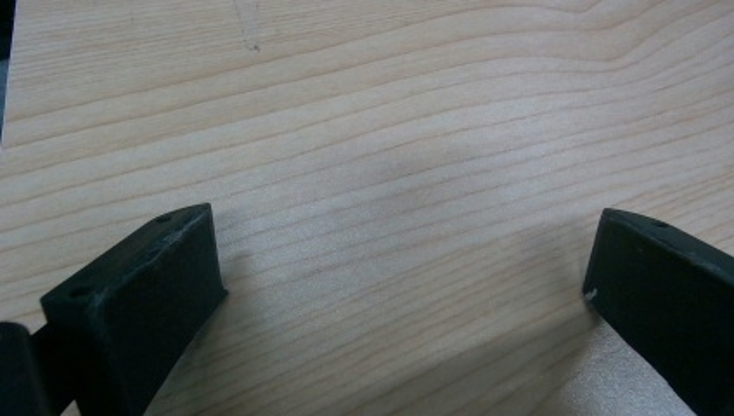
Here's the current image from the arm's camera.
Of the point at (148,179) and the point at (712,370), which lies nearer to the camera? the point at (712,370)
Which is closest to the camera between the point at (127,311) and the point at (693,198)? the point at (127,311)
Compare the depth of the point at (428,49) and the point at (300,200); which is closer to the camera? the point at (300,200)
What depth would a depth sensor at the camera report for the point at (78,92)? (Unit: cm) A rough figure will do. 14 cm
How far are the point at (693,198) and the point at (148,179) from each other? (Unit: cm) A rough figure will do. 20 cm
